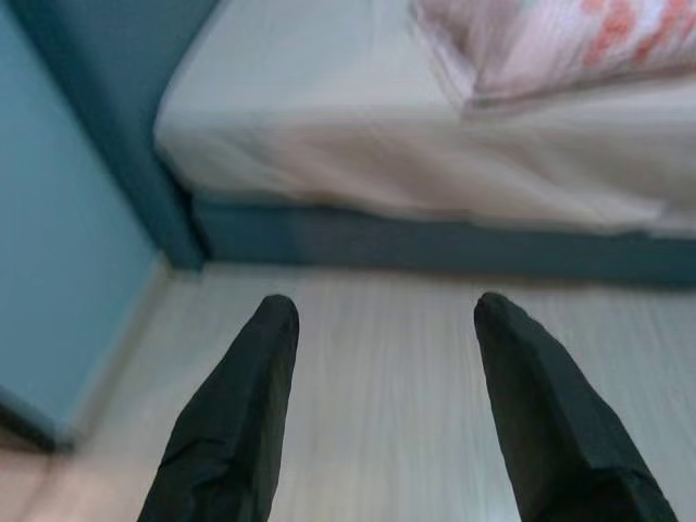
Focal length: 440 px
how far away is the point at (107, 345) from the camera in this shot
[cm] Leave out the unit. 89.5
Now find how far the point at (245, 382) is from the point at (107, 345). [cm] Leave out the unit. 96.5
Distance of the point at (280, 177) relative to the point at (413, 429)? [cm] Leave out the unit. 52.0
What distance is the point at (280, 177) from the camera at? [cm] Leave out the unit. 82.5
